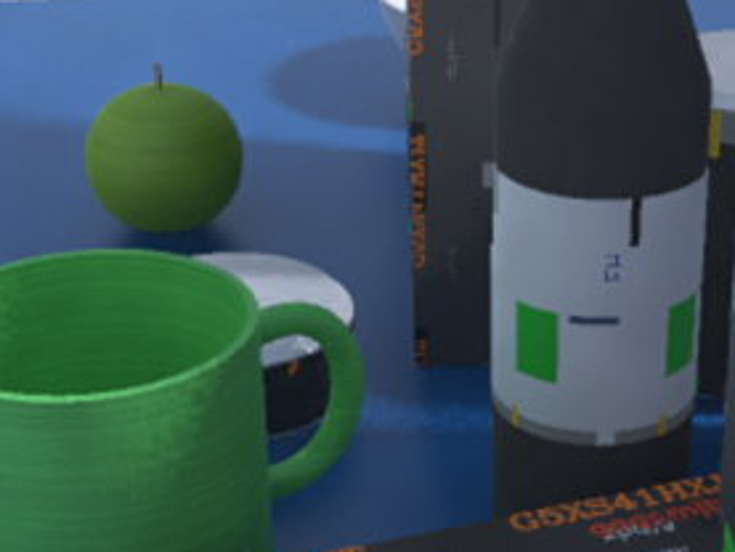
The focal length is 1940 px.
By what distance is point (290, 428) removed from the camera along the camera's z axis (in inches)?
24.77

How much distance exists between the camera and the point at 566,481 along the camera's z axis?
1.815ft

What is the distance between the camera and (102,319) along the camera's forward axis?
1.859 feet

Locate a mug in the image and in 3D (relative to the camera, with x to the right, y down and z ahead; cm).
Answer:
[104,465], at (-6.5, 4.7, 48.6)

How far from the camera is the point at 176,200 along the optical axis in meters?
0.76

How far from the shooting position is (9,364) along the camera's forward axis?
561 millimetres

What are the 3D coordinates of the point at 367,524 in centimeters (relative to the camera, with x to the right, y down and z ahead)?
(0.0, 7.5, 58.6)

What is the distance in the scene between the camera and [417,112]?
63.6cm

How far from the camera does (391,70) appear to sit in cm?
96.7

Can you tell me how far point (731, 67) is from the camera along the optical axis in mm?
622

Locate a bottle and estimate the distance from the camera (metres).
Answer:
(601, 160), 0.510 metres
